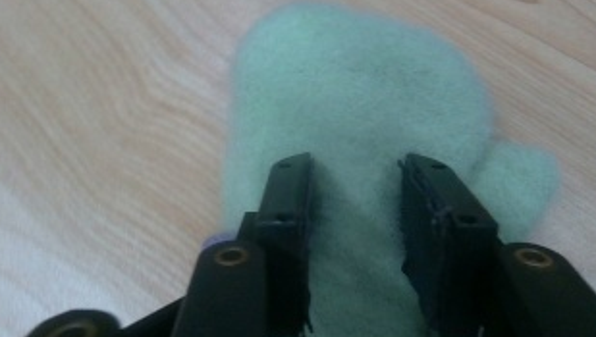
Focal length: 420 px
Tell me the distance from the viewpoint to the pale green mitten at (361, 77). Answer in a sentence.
The pale green mitten at (361, 77) is at a depth of 0.108 m.

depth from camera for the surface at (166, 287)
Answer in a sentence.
Looking through the camera, the surface at (166, 287) is about 0.112 m away.

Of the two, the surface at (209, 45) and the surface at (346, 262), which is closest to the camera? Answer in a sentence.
In this photo, of the surface at (209, 45) and the surface at (346, 262), the one closer to the camera is the surface at (346, 262).

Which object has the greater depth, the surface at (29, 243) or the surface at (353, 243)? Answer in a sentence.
Of the surface at (29, 243) and the surface at (353, 243), the more distant from the viewpoint is the surface at (29, 243).

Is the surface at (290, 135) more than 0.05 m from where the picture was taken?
yes

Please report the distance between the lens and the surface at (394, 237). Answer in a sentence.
The camera is separated from the surface at (394, 237) by 0.096 m.

